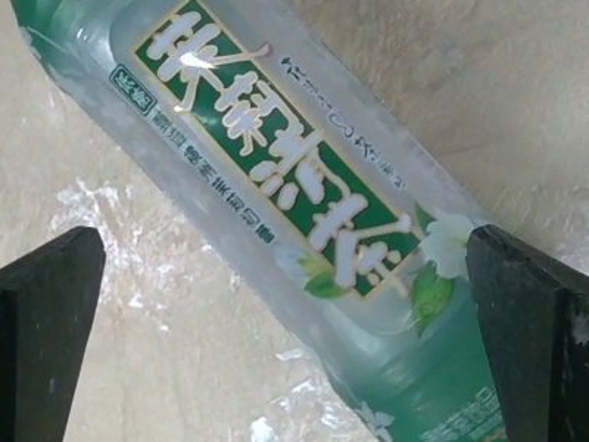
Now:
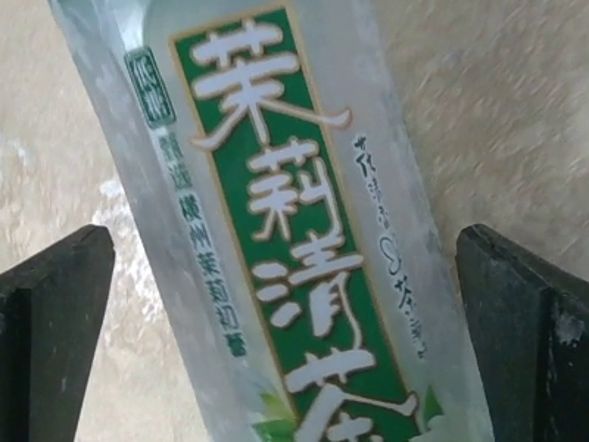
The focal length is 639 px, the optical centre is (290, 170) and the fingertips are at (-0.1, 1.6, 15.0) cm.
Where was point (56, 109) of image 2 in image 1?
[19, 134]
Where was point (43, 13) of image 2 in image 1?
[12, 62]
